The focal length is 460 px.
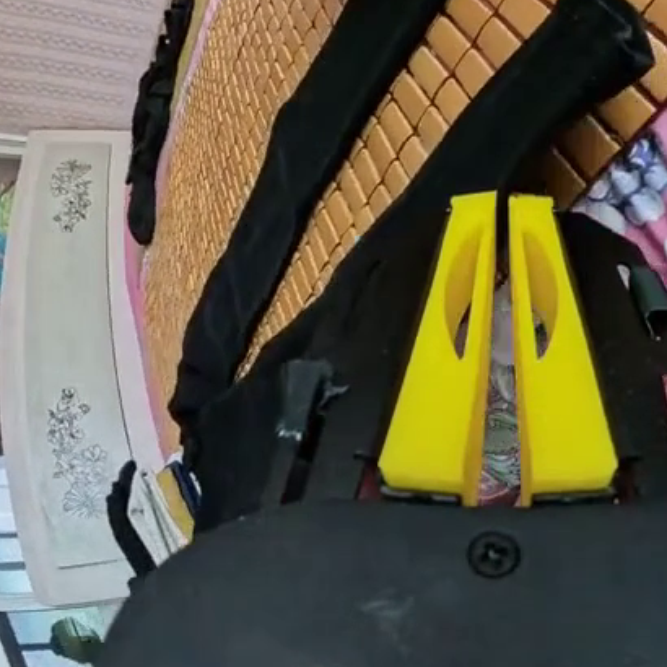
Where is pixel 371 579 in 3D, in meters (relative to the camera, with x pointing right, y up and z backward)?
(0.002, -0.029, -0.053)

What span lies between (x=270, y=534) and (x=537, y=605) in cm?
3.3

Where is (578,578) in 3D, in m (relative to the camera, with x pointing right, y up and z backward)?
(0.024, -0.030, -0.045)

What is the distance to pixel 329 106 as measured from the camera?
1.002ft

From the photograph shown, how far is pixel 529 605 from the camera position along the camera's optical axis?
45 millimetres

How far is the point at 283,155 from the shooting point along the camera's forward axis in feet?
1.225

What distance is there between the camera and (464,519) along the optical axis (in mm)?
54

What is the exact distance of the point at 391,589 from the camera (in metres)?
0.051

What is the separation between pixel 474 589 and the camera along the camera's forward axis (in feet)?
0.159

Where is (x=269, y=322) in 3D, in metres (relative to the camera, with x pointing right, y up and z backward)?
(-0.063, 0.009, -0.462)

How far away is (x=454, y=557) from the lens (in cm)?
5.2

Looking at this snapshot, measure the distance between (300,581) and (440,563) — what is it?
0.055 feet

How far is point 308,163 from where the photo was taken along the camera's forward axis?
33.7 centimetres

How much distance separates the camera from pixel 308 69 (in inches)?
13.24
